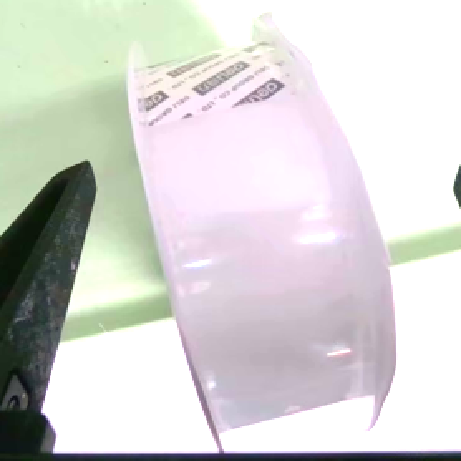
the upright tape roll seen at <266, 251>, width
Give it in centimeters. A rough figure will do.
4 cm
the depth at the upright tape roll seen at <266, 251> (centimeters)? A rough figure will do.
8 cm
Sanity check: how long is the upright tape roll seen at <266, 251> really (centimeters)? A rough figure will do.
8 cm
